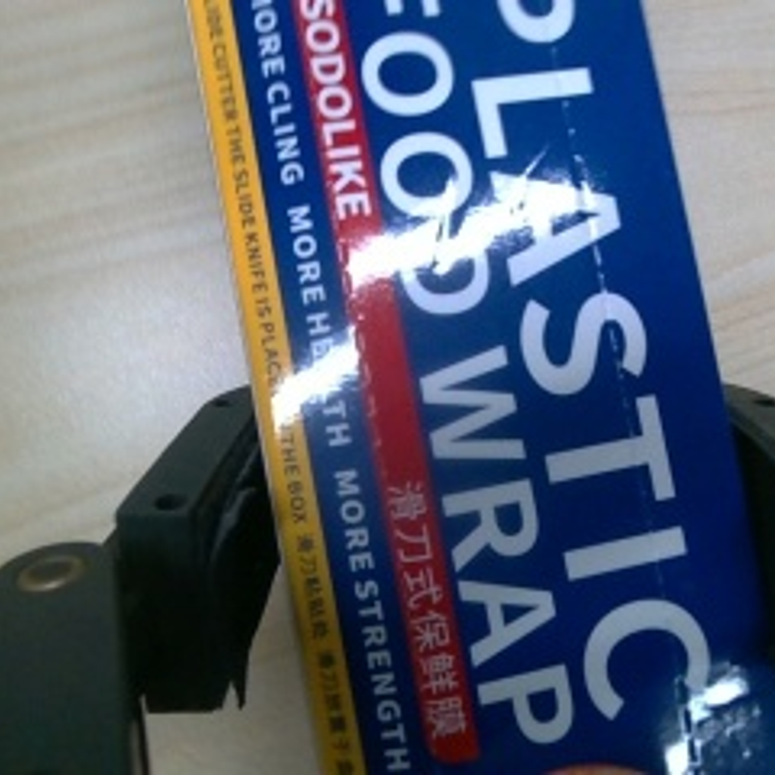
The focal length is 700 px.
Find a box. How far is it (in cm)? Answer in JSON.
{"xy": [511, 324], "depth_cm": 7.8}
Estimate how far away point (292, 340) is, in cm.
7.6
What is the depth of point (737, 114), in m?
0.138
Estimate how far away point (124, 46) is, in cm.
12.8
